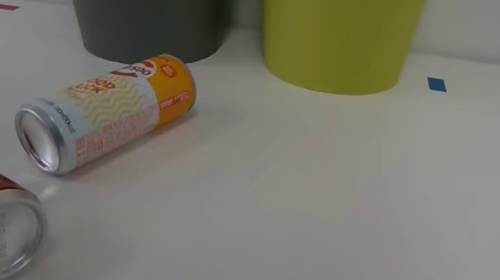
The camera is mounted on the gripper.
Input: Sorting the image centre and the orange-and-white can near (80,124) by x descending, which comes first, the object or the centre?
Output: the centre
Input: If you stood in front of the camera looking at it, would the orange-and-white can near (80,124) be on your right?
Output: yes
Input: If only the right half of the picture were kept, would the red can near (17,223) be cropped out?
Output: yes
